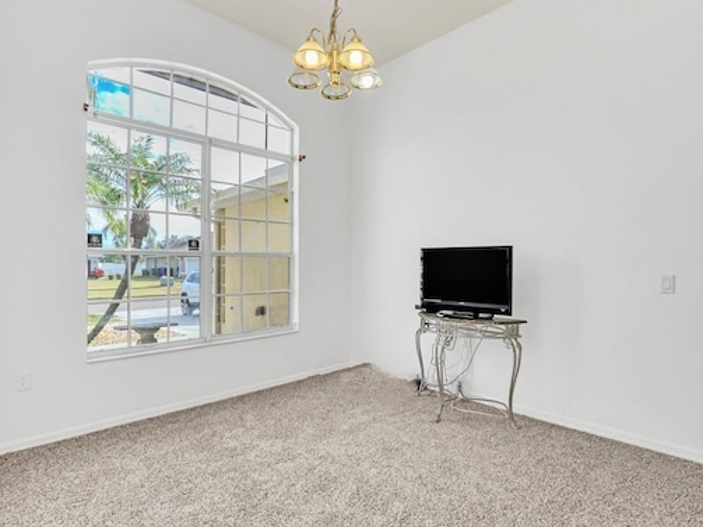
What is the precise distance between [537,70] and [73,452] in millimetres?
4264

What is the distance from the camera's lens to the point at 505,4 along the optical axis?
3542mm

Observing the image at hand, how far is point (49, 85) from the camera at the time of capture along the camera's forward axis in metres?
2.97

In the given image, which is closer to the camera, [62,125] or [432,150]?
[62,125]

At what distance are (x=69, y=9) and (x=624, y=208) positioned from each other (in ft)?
13.4

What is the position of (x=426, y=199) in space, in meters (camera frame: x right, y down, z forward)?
(0.74, -0.62, 4.14)

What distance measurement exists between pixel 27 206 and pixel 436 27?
354 cm

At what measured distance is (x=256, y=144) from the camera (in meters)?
4.25

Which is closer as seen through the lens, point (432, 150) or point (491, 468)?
point (491, 468)

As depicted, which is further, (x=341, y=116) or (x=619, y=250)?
(x=341, y=116)

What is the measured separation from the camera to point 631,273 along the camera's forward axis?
9.33ft

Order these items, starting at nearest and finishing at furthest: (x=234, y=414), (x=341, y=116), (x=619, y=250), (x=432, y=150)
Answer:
1. (x=619, y=250)
2. (x=234, y=414)
3. (x=432, y=150)
4. (x=341, y=116)

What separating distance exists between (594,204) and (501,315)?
103 centimetres

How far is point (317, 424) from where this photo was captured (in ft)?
10.6

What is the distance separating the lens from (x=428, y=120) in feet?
13.6

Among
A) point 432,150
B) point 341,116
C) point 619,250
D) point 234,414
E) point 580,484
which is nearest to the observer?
point 580,484

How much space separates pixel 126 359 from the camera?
131 inches

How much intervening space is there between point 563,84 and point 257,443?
3405 mm

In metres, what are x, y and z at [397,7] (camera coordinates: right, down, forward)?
(0.39, -2.16, 3.62)

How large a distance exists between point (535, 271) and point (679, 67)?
1595mm

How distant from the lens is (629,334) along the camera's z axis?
2.85 m

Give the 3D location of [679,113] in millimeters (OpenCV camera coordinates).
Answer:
(2082, -946, 2661)

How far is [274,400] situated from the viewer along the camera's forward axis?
378cm
